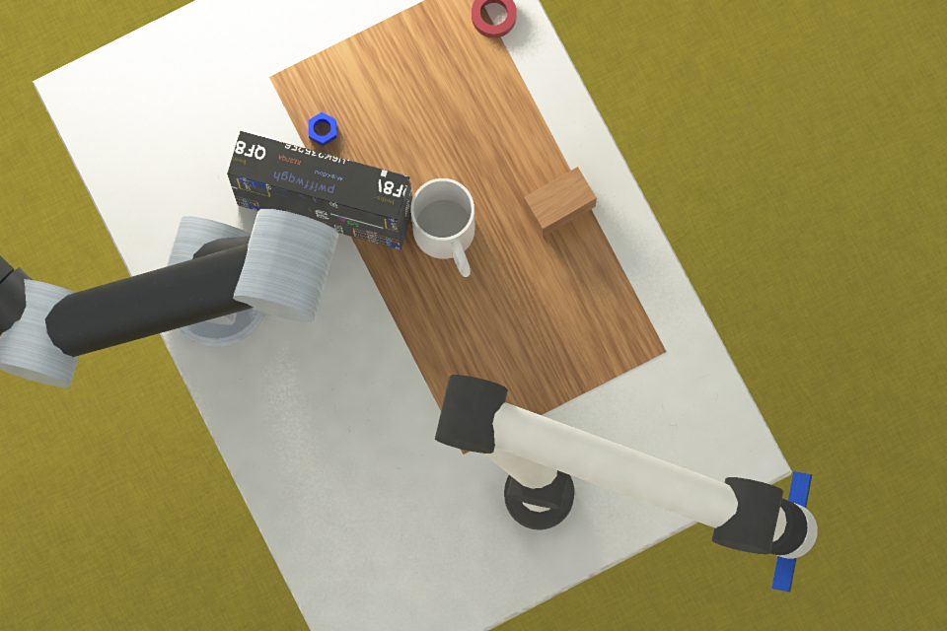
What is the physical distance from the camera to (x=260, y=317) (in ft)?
13.674

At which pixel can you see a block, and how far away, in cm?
(559, 201), 416.4 cm

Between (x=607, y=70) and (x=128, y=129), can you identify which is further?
(x=607, y=70)

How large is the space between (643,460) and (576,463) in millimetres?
70

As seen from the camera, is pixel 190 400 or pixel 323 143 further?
pixel 190 400

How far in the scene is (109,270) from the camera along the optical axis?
496.9cm

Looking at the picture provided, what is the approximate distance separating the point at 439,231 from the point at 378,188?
0.178 metres

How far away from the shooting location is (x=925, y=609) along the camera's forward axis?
487.8cm

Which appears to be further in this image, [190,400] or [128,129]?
[190,400]

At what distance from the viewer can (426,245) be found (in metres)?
4.155

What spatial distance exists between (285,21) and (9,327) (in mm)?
526

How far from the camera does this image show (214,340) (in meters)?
4.154

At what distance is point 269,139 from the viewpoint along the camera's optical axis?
4.055 meters

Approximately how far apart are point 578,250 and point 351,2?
39.7 centimetres

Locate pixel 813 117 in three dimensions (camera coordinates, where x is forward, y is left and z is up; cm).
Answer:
(500.1, -46.6, 27.1)

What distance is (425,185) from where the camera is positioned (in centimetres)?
410.7

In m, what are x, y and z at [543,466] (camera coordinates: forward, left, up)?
(3.881, -0.074, -0.161)

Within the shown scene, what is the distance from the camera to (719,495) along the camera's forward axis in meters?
3.691
